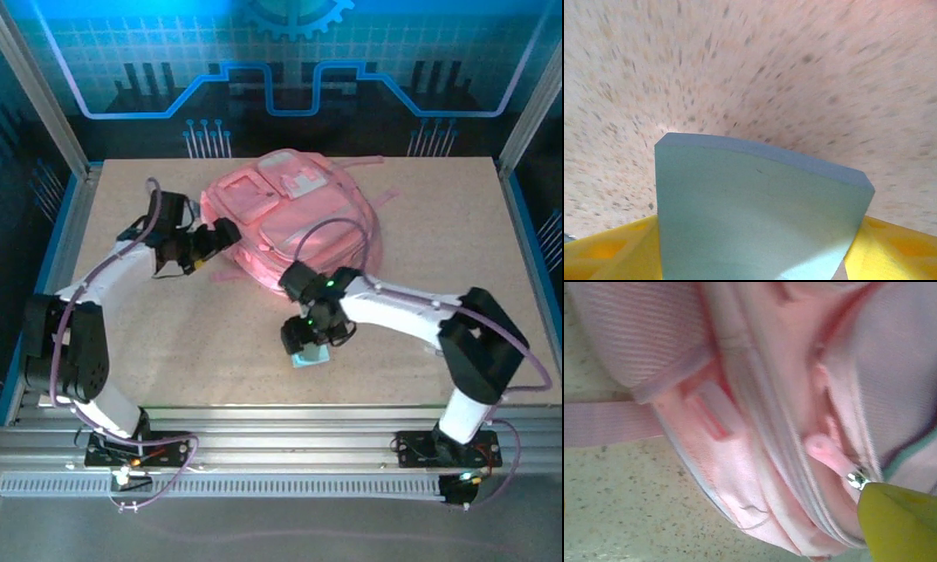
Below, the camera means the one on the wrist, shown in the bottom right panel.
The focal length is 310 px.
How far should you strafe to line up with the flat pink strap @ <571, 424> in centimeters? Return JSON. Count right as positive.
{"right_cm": -8.0}
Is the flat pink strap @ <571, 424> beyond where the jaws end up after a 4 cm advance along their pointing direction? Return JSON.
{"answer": true}
